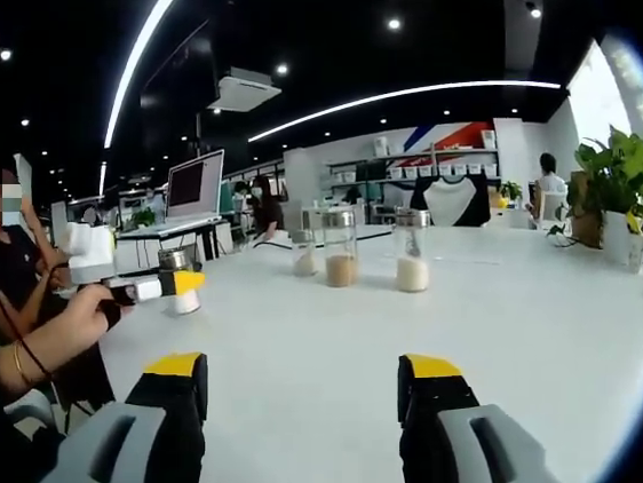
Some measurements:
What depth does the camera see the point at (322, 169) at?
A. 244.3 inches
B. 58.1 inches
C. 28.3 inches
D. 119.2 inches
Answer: A. 244.3 inches
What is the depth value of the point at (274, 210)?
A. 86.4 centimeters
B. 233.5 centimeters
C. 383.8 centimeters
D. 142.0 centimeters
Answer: B. 233.5 centimeters
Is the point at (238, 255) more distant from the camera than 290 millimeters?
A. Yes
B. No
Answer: A. Yes
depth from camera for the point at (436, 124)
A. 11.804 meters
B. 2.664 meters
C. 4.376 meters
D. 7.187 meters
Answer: C. 4.376 meters
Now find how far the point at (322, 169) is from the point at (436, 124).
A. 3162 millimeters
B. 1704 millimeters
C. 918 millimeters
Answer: A. 3162 millimeters
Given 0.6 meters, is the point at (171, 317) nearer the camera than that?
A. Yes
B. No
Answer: A. Yes
